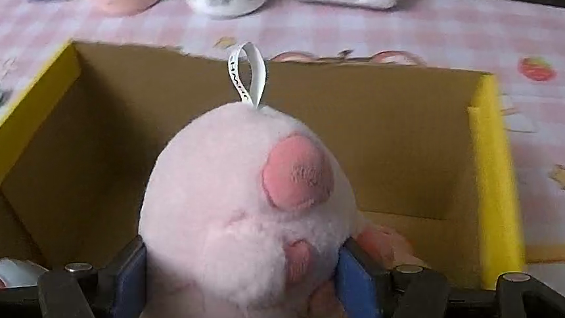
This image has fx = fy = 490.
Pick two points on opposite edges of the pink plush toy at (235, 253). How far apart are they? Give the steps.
Actual size ≈ 4.9 cm
Opposite edges: (143, 239), (333, 269)
Size in the image = √((333 − 143)² + (269 − 239)²) = 192 px
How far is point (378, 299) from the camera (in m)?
0.092
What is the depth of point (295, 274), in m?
0.110
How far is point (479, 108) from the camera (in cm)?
22.7
